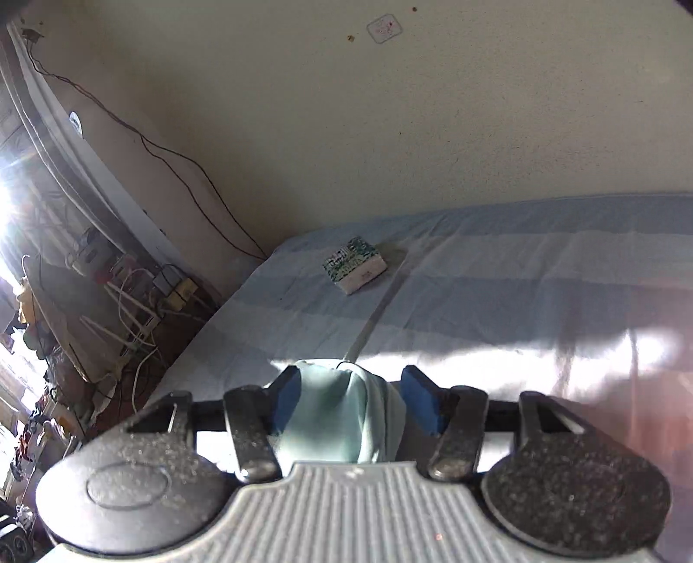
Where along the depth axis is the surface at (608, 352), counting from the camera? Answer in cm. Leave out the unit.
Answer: 13.3
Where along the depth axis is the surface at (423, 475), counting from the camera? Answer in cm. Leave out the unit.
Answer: 5.6
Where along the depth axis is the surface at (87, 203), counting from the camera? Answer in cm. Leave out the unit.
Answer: 70.6
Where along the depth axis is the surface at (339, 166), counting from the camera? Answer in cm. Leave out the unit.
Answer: 39.6
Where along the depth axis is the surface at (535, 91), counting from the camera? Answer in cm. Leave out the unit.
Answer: 19.4
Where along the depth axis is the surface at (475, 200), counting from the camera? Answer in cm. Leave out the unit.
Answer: 32.1
